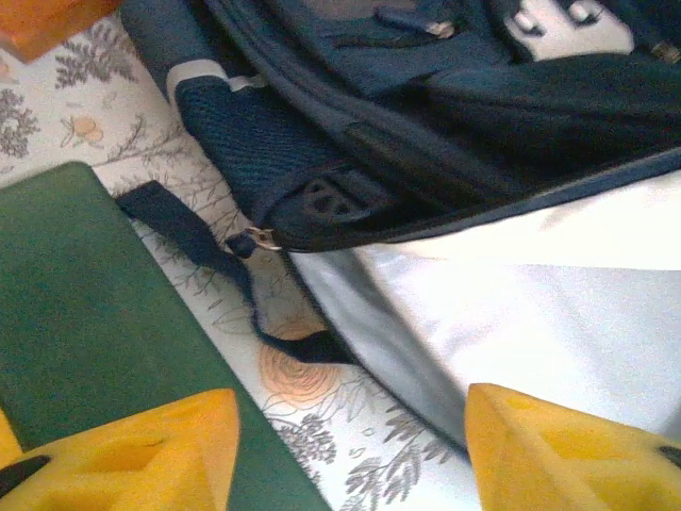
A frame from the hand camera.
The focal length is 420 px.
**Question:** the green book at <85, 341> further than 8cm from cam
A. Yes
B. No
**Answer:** A. Yes

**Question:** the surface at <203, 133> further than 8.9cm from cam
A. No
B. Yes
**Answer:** B. Yes

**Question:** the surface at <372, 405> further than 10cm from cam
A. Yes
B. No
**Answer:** A. Yes

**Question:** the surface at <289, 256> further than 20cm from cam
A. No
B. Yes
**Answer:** A. No

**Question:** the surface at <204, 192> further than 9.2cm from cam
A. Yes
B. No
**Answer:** A. Yes

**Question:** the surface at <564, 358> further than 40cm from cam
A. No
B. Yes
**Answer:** A. No

